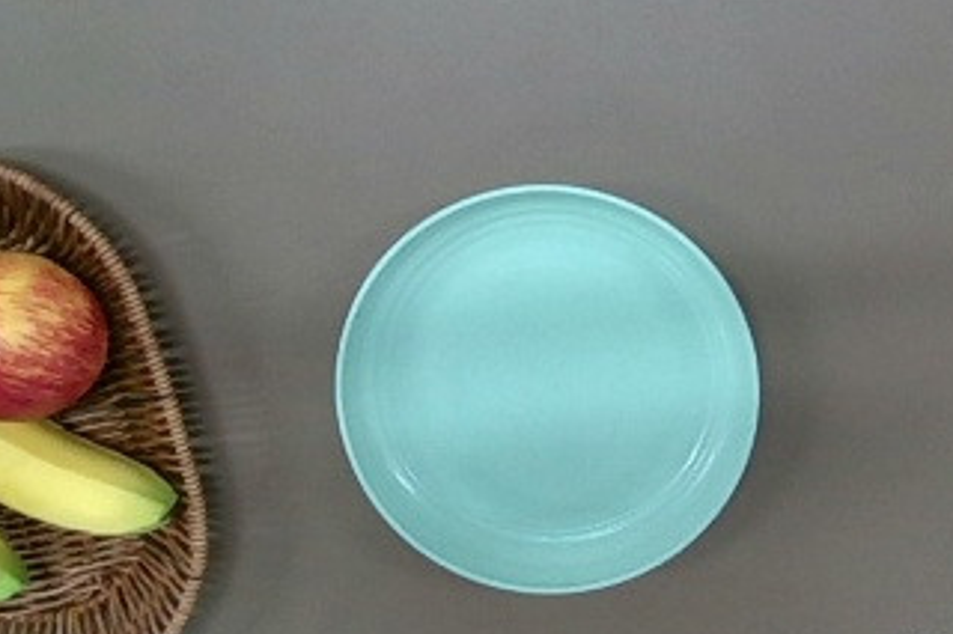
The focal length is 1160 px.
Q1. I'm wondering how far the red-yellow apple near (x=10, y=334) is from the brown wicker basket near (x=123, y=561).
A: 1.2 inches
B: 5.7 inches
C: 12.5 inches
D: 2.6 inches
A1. B: 5.7 inches

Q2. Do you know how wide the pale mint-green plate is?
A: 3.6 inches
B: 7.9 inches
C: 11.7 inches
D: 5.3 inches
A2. B: 7.9 inches

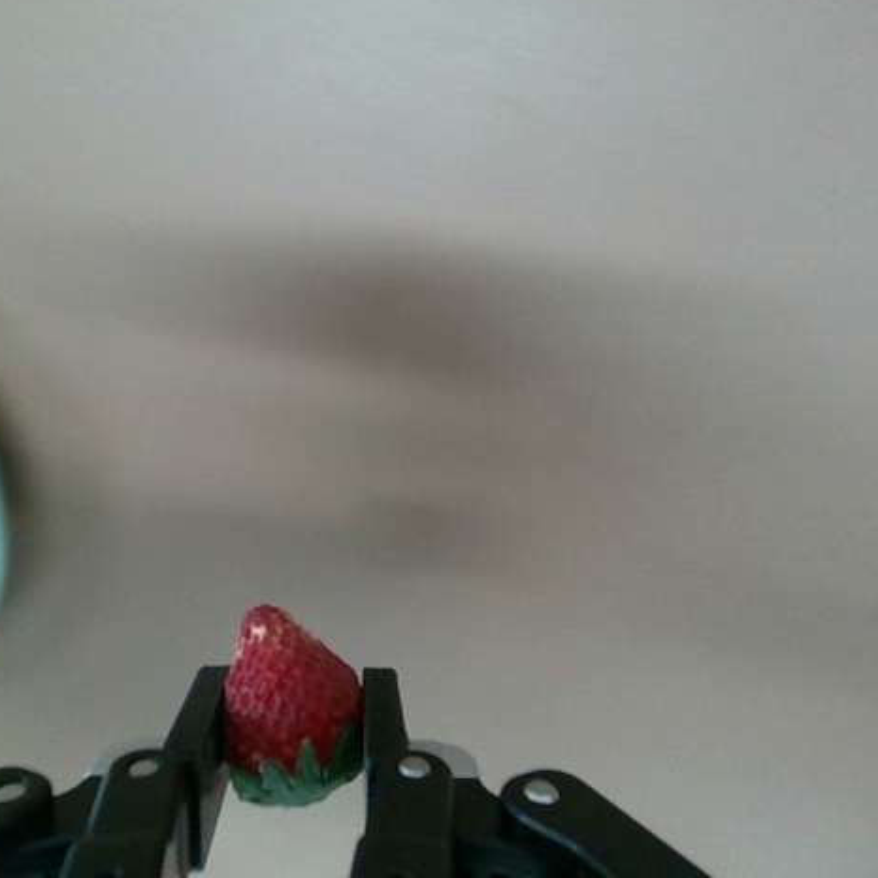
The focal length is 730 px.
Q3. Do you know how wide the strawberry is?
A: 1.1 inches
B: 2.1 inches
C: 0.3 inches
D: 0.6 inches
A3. A: 1.1 inches

